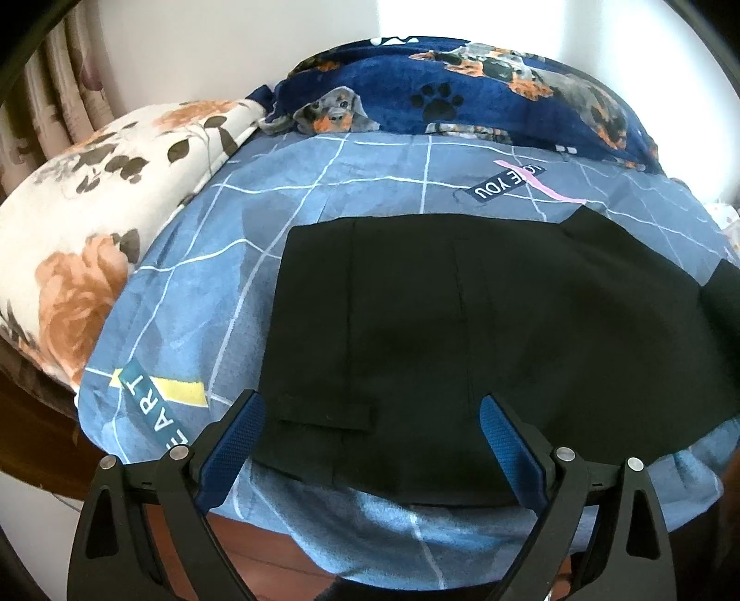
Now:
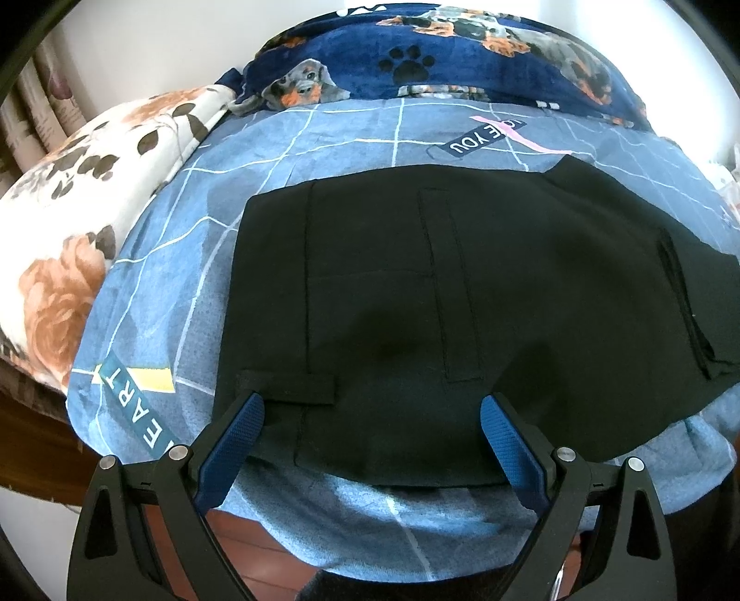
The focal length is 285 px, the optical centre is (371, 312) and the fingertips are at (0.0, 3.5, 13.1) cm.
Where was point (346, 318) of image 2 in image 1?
[383, 354]
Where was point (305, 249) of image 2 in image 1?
[347, 286]
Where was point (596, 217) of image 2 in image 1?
[605, 268]
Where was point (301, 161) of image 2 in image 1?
[335, 193]
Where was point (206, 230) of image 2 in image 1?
[244, 253]
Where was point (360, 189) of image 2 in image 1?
[398, 234]
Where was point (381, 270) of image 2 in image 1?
[416, 313]
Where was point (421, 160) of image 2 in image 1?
[449, 204]
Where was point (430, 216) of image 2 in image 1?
[460, 265]
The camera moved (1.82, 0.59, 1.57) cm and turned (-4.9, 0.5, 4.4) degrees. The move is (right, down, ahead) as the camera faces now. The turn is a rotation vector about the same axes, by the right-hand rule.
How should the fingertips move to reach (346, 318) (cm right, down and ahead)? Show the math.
Match in image 1: (383, 354)
Lens distortion: small
With the camera's turn undone = (383, 354) rotated by (4.9, -0.5, -4.4) degrees = (383, 328)
Parallax in x = 383 - 346 = 37 px
Pixels from centre = 383 - 371 = 12 px
Depth = (focal length * move right - pixels from centre * move ahead) / parallax = (285 * 1.82 - 12 * 1.57) / 37 = (518.7 - 18.84) / 37 = 499.86 / 37 = 13.5 cm
Right of the camera = (x - centre x) * depth / focal length = (346 - 371) * 13.5 / 285 = -1.2 cm
Down from the camera = (y - centre y) * depth / focal length = (318 - 312) * 13.5 / 285 = 0.3 cm
Offset = (right, down, depth) - fingertips = (-1.2, 0.3, 13.5) - (0.0, 3.5, 13.1) = (-1.2, -3.2, 0.4) cm
Would closing now pinch that exact spot? no
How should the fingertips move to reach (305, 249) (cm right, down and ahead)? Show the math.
Match in image 1: (347, 286)
Lens distortion: too large to triangulate
Depth: about 14.4 cm
Right of the camera: about -3.5 cm
Down from the camera: about -3.3 cm
Offset = (right, down, depth) - fingertips = (-3.5, -3.3, 14.4) - (0.0, 3.5, 13.1) = (-3.5, -6.8, 1.3) cm
Would closing now pinch that exact spot? no
